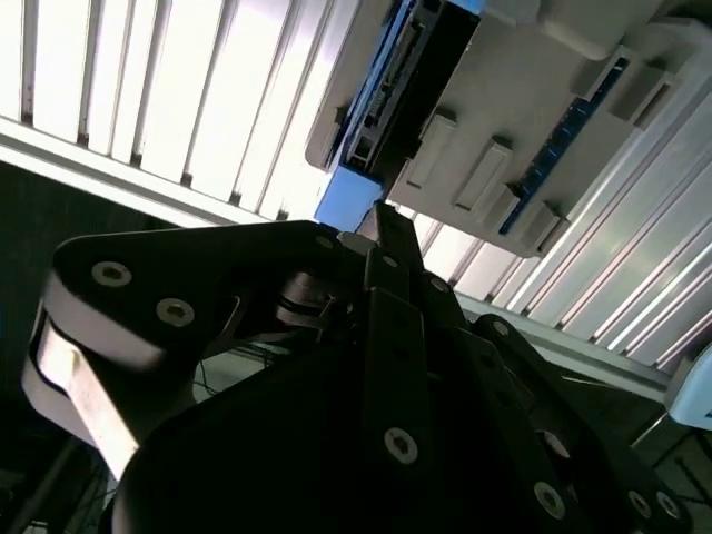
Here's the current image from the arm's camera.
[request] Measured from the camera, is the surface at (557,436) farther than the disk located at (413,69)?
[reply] Nope.
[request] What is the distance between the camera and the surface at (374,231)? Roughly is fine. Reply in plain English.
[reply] The estimated depth of the surface at (374,231) from the camera is 6 inches.
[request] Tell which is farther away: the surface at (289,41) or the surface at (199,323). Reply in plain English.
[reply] Given the surface at (289,41) and the surface at (199,323), the farther one from the lens is the surface at (289,41).
